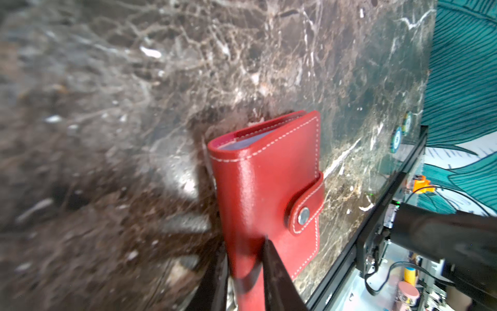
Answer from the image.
The red card holder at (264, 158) is positioned to the gripper's right.
In this camera frame, the fingers aim at the red card holder once they move up.
